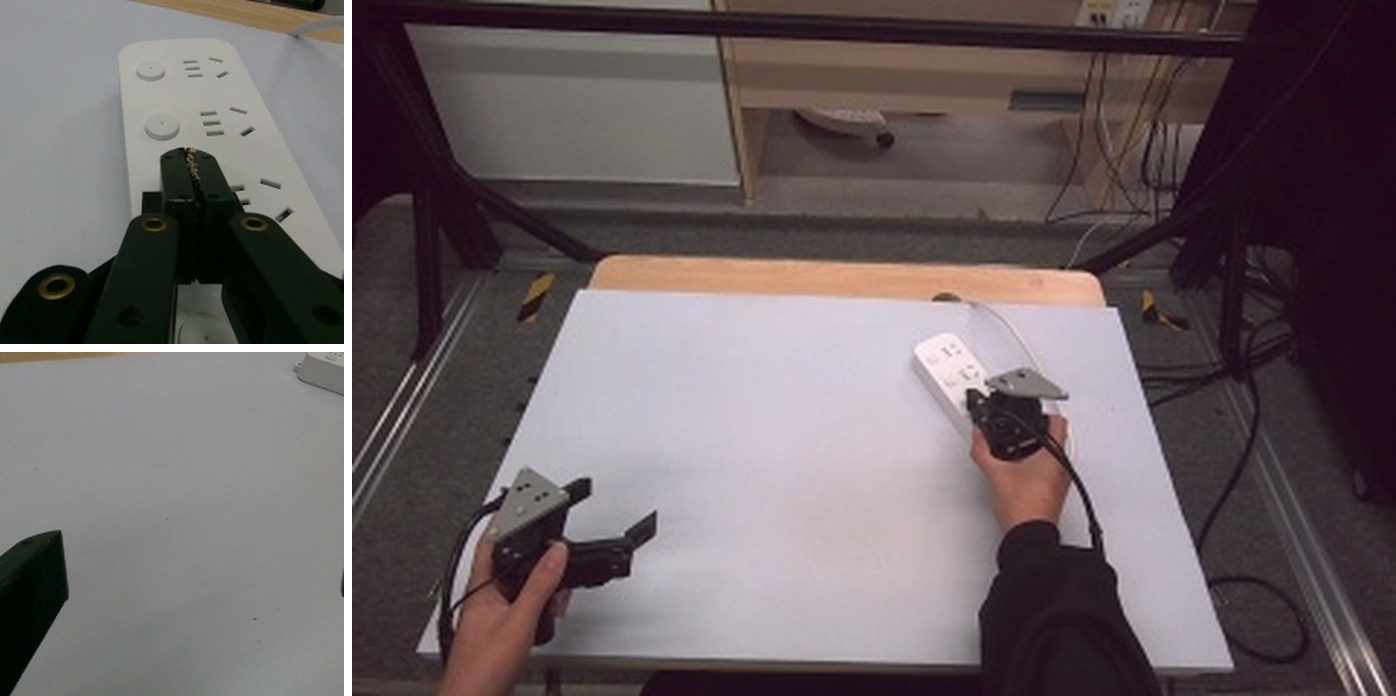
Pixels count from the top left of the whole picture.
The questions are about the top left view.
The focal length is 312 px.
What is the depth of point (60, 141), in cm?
17.2
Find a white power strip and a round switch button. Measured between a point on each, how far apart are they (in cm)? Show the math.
White power strip: at (198, 121), depth: about 13.4 cm
Round switch button: at (162, 128), depth: about 12.8 cm
Gap in the image plane: about 1.6 cm
Depth gap = 13.4 - 12.8 = 0.6 cm
Distance = sqrt(gap in the image plane^2 + depth gap^2) = sqrt(1.6^2 + 0.6^2) = 1.7 cm
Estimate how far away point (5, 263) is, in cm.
12.5
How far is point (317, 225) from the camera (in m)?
0.101
